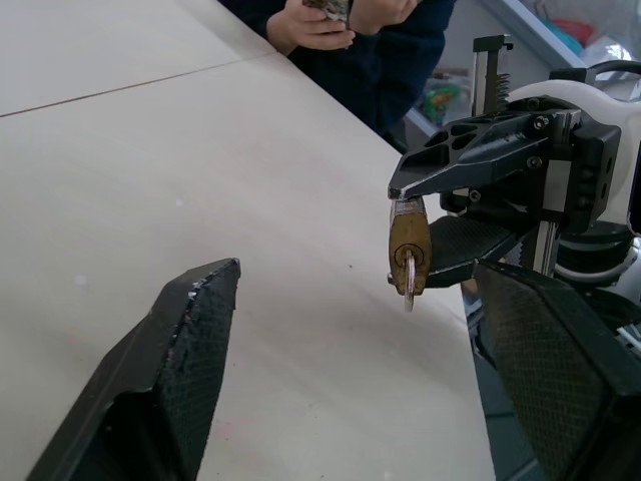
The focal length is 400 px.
distance from camera to the key seen at (x=410, y=286)? 4.4 inches
distance from camera to point (x=580, y=428)? 2.4 inches
distance from camera to point (x=499, y=252)? 5.5 inches
distance from camera to point (x=466, y=392)? 12.5 inches
distance from camera to point (x=322, y=318)? 10.4 inches
distance from camera to point (x=472, y=181)? 4.6 inches
the depth at point (x=386, y=373)? 10.6 inches
